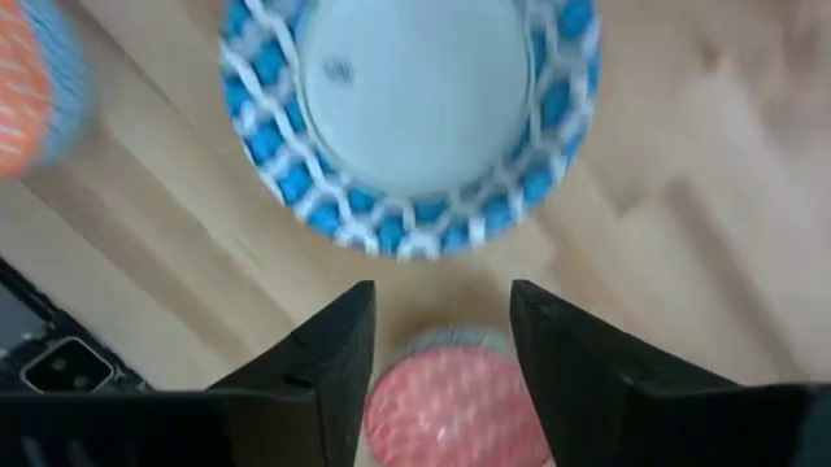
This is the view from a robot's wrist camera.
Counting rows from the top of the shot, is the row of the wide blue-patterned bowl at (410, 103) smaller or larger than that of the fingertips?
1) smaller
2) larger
1

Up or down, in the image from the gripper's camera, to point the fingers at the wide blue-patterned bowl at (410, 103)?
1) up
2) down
1

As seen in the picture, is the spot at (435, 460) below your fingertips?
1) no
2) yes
2

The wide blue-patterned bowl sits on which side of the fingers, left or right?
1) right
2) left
2

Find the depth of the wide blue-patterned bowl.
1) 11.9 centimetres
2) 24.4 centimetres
2

